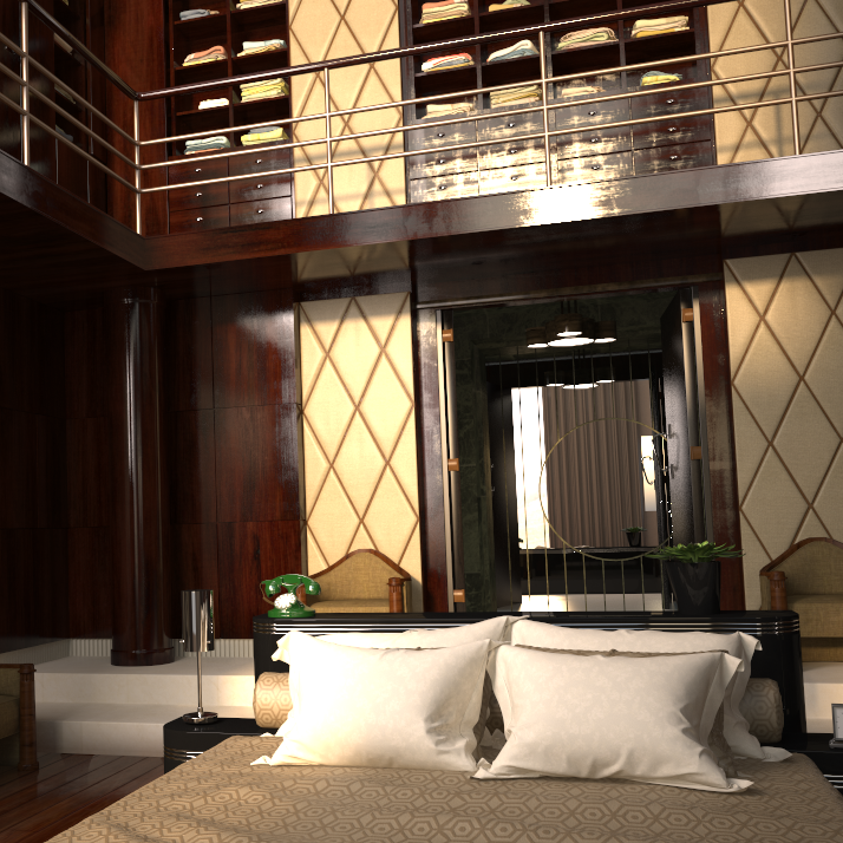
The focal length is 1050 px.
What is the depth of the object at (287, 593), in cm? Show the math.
Edges: (260, 589), (321, 589)
True span ≈ 19.1 cm
Apparent span = 321 - 260 = 61 px
Depth = focal length × true span / apparent span = 1050 × 19.1 / 61 = 328.8 cm
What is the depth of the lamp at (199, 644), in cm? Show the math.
Edges: (199, 589), (199, 724)
True span ≈ 40.4 cm
Apparent span = 724 - 589 = 135 px
Depth = focal length × true span / apparent span = 1050 × 40.4 / 135 = 314.2 cm
